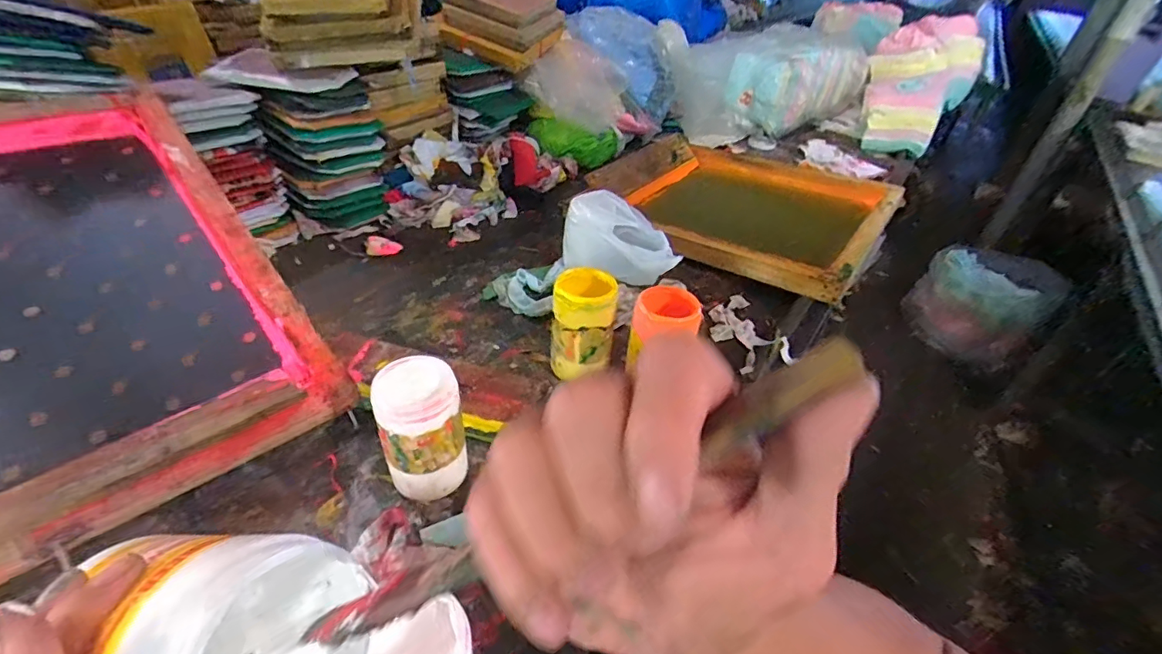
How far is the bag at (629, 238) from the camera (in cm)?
99.3
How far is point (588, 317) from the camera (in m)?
0.74
